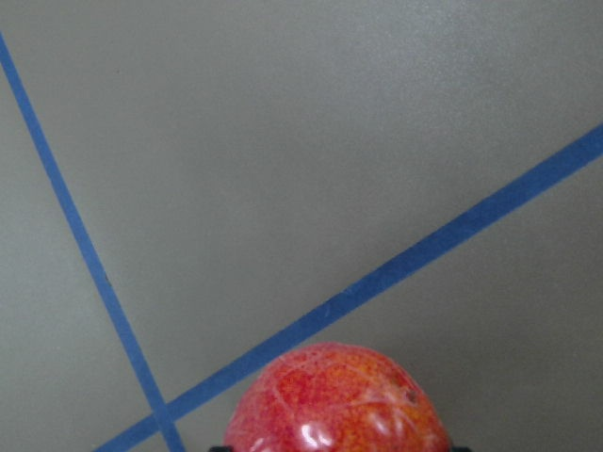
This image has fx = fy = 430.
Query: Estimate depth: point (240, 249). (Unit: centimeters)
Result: It's 21.7 cm away.
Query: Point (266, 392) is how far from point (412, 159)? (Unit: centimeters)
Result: Roughly 11.1 cm.
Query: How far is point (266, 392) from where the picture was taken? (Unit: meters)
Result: The camera is 0.146 m from point (266, 392).
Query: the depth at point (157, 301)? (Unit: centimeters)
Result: Estimated at 23.5 cm.
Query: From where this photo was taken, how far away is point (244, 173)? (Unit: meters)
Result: I'd say 0.219 m.
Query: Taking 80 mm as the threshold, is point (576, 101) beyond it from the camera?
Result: Yes.
